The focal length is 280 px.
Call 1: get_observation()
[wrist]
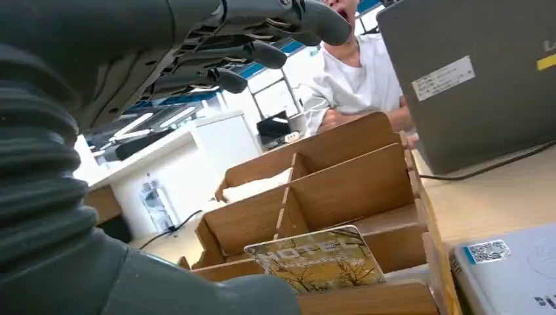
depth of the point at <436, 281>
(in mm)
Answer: 135 millimeters
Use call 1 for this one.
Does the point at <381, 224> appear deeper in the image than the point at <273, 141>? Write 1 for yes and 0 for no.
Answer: 0
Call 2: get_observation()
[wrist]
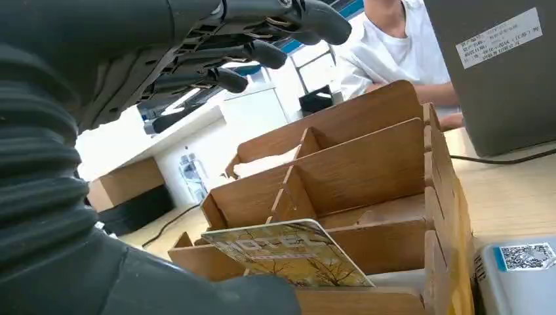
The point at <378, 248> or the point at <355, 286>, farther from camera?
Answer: the point at <378, 248>
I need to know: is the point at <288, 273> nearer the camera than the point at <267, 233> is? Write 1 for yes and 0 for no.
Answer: 0
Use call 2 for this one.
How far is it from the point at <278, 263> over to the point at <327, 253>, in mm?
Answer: 29 millimeters
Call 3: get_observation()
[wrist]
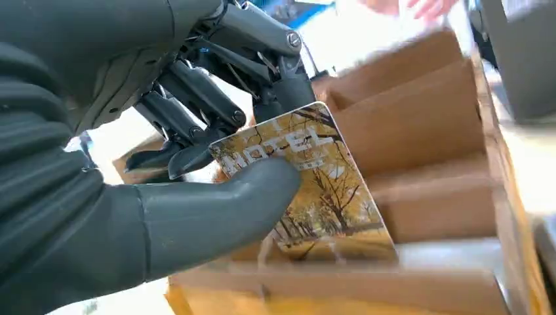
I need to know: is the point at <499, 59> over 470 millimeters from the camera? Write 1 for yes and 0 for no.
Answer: 0
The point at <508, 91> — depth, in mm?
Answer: 321 millimeters
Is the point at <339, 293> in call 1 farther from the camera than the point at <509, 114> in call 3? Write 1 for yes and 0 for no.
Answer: 0
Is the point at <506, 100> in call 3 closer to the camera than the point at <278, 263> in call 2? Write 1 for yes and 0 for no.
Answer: 0
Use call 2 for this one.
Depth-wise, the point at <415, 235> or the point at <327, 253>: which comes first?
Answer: the point at <327, 253>
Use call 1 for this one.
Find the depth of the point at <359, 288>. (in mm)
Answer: 149 millimeters
